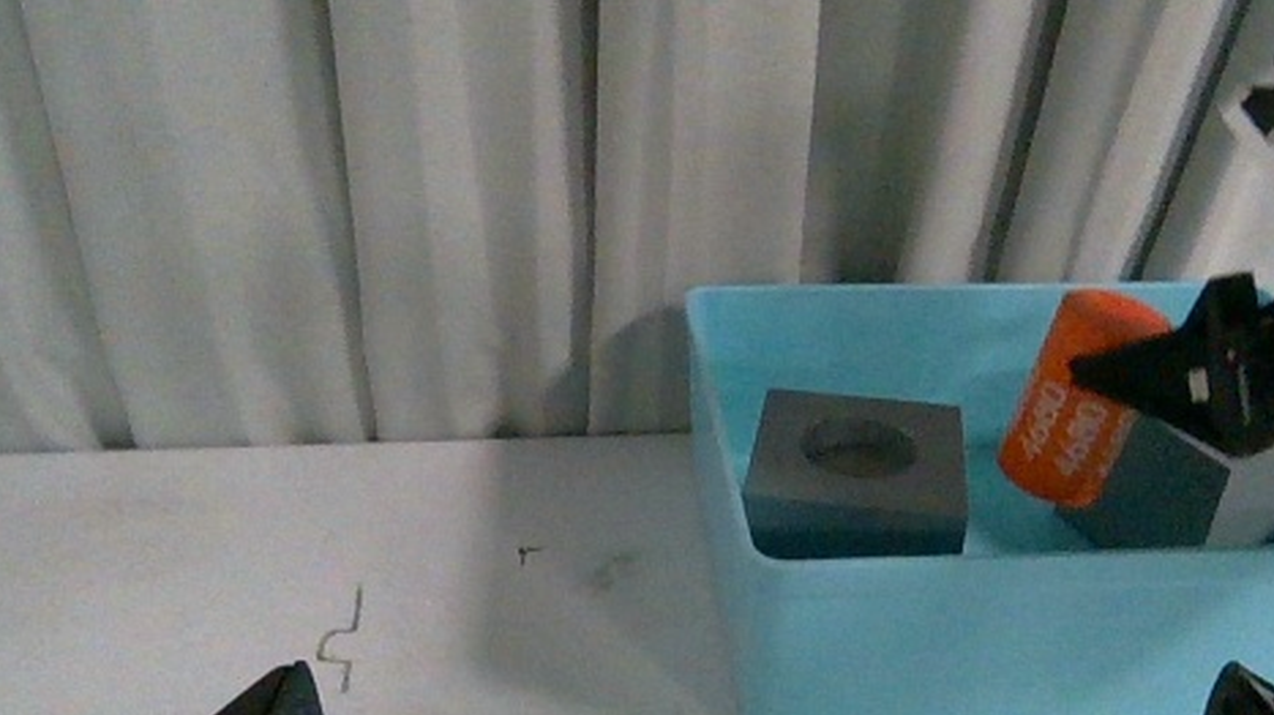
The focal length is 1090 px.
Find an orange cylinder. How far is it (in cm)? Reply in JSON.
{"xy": [1068, 432], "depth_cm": 46.8}
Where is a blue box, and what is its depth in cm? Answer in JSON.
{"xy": [1027, 669], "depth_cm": 41.0}
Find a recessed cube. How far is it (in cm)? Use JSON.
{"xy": [855, 478], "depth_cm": 45.5}
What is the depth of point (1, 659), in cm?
48.2
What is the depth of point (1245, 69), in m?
0.552
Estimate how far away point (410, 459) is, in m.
0.622
